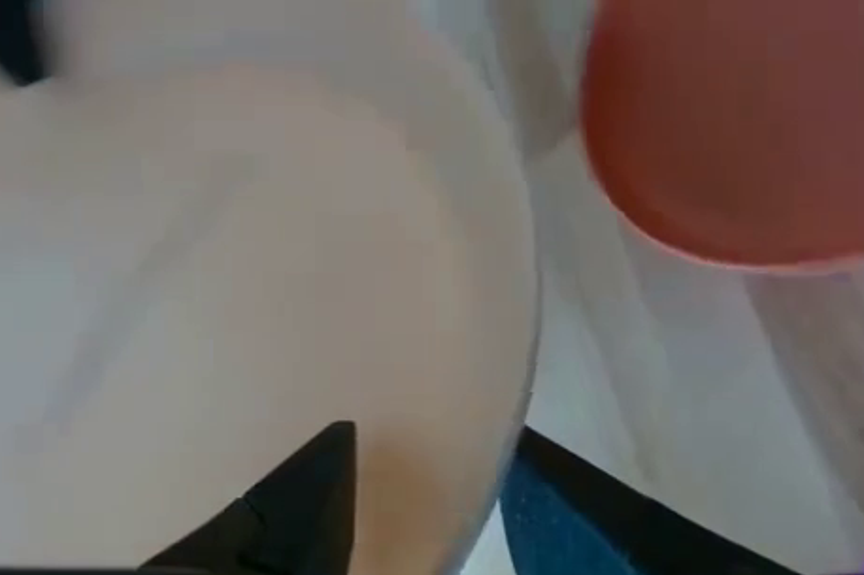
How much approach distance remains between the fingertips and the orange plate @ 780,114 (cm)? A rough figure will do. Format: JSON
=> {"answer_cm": 17}
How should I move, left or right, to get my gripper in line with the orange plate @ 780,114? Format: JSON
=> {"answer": "right"}
